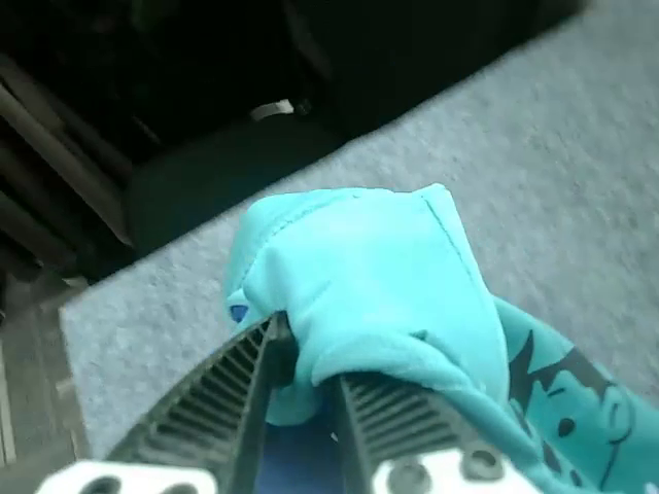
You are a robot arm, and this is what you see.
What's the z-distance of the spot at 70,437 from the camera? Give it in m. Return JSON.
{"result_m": 1.00}
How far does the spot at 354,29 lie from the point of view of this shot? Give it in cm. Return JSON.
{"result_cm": 65}
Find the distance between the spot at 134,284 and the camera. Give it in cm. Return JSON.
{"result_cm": 36}
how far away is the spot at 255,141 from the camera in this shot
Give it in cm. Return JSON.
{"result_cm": 86}
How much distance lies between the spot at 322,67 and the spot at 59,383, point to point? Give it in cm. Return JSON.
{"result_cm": 91}
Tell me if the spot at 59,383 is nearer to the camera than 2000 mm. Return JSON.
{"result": true}
